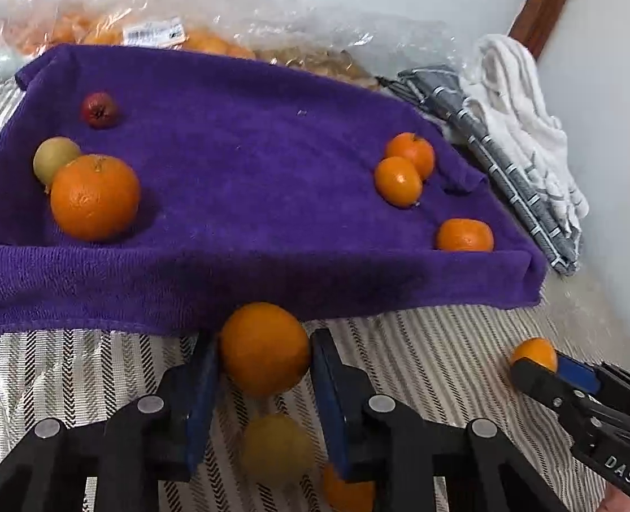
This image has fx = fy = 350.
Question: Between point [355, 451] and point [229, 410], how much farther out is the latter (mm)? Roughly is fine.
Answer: around 45 mm

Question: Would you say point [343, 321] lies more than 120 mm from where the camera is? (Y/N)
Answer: Y

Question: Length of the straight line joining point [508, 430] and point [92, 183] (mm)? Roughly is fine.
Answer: around 243 mm

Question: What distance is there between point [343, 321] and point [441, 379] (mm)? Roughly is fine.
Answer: around 63 mm

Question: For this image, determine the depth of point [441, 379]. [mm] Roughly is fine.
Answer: around 166 mm

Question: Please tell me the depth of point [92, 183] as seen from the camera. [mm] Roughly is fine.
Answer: around 113 mm

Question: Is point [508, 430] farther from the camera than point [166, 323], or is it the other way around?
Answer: point [508, 430]

